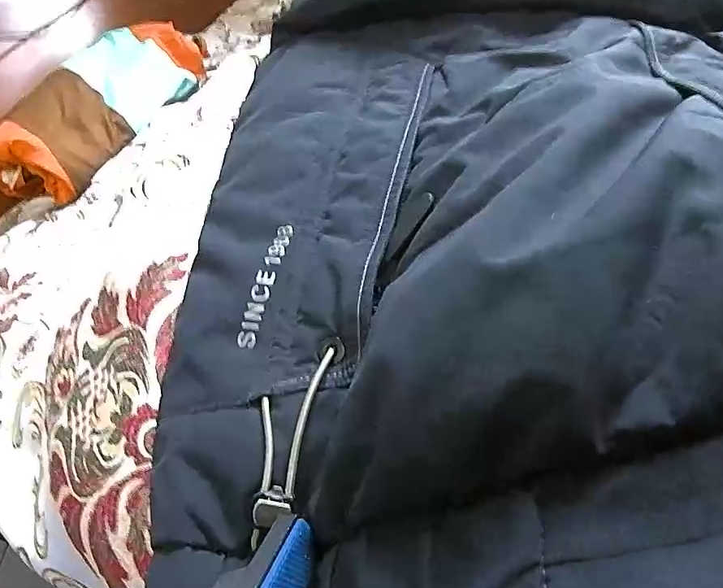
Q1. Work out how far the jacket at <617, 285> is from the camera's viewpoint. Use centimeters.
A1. 9.0

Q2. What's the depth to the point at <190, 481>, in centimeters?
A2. 13.5

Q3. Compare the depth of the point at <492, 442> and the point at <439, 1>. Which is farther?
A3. point at <439, 1>

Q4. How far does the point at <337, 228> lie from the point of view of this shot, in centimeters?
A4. 18.8

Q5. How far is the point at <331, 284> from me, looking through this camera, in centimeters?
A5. 17.2

